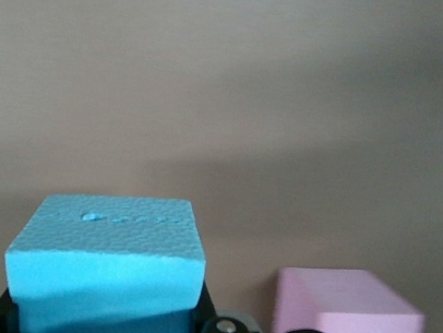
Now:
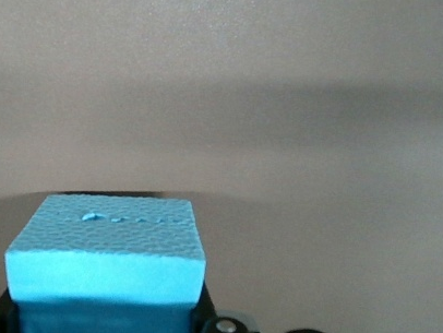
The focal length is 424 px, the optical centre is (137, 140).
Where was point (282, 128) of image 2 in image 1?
[396, 116]
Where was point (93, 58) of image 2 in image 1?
[266, 102]
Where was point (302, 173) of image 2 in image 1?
[418, 142]
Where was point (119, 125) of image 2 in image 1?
[290, 139]
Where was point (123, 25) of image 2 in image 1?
[281, 78]
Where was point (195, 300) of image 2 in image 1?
on the gripper
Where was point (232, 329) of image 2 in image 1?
on the gripper
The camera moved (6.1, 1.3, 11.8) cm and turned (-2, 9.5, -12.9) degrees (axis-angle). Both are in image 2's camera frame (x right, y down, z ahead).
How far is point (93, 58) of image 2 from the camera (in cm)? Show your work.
Match in image 1: (266, 102)
Lens distortion: small
Corrected for the turn = (266, 102) rotated by (2, -9.5, 12.9) degrees = (200, 110)
Shift in x = 200 - 93 = 107 px
Pixels from centre = 200 - 137 = 63 px
Depth = (focal length * move right - pixels from centre * move ahead) / shift = (424 * 6.1 - 63 * 11.8) / 107 = (2586.4 - 743.4) / 107 = 1843 / 107 = 17.2 cm
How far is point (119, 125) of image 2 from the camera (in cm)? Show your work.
Match in image 1: (290, 139)
Lens distortion: small
Corrected for the turn = (290, 139) rotated by (2, -9.5, 12.9) degrees = (213, 150)
Shift in x = 213 - 119 = 94 px
Pixels from centre = 213 - 137 = 76 px
Depth = (focal length * move right - pixels from centre * move ahead) / shift = (424 * 6.1 - 76 * 11.8) / 94 = (2586.4 - 896.8) / 94 = 1689.6 / 94 = 18.0 cm
